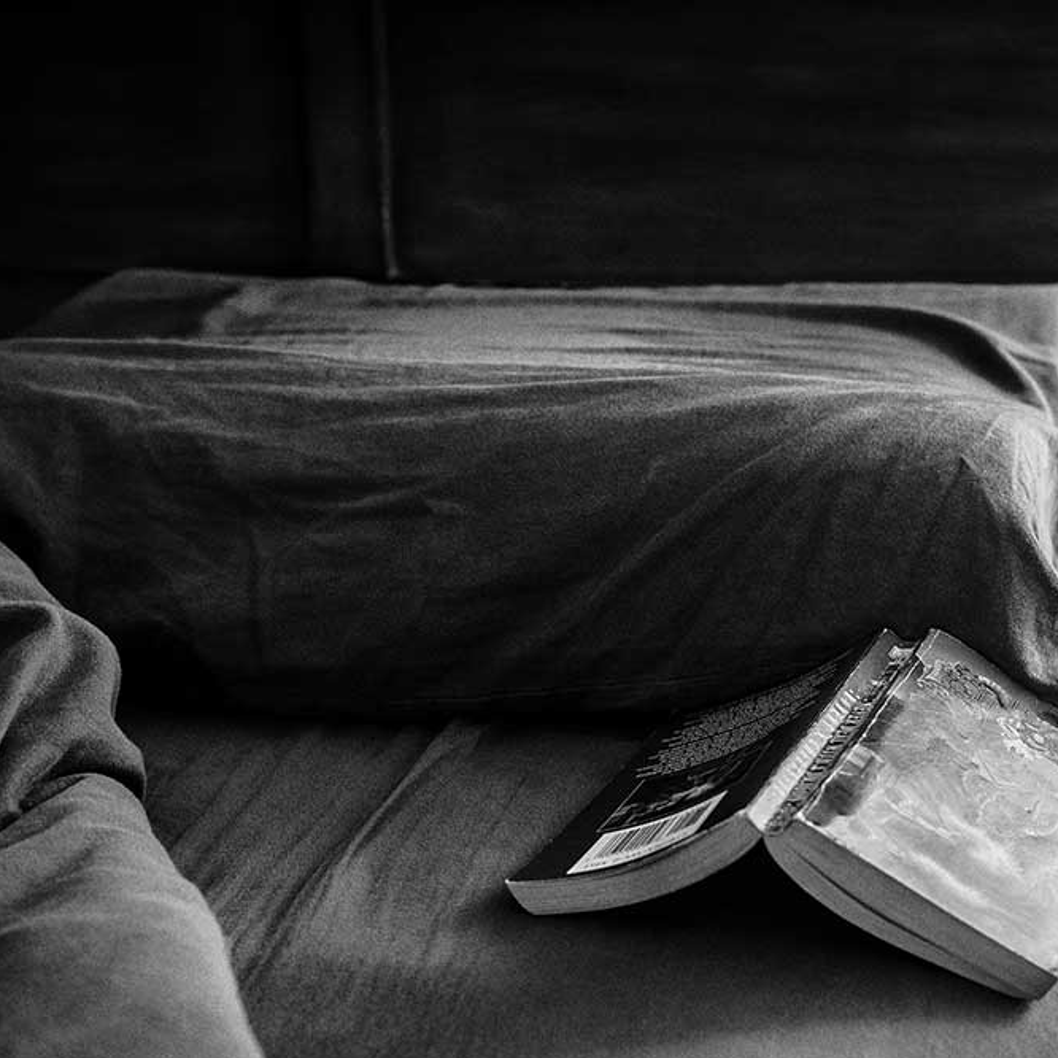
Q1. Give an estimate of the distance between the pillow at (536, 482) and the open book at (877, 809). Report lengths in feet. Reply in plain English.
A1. Straight-line distance, the pillow at (536, 482) to the open book at (877, 809): 0.8 feet.

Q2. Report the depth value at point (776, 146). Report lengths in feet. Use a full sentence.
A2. From the viewpoint of this photo, point (776, 146) is 5.1 feet away.

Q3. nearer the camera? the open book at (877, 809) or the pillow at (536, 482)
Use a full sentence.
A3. When the open book at (877, 809) and the pillow at (536, 482) are compared by distance to the camera, the closer is the open book.

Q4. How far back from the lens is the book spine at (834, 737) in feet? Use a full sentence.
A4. The camera depth at the book spine at (834, 737) is 3.6 feet.

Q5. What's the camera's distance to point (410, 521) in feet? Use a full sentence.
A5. Measured from the camera, point (410, 521) is 4.1 feet away.

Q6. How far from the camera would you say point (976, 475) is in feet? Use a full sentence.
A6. From the lens, point (976, 475) is about 3.8 feet away.

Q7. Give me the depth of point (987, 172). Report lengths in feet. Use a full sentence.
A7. From where the picture was taken, point (987, 172) is about 5.0 feet away.

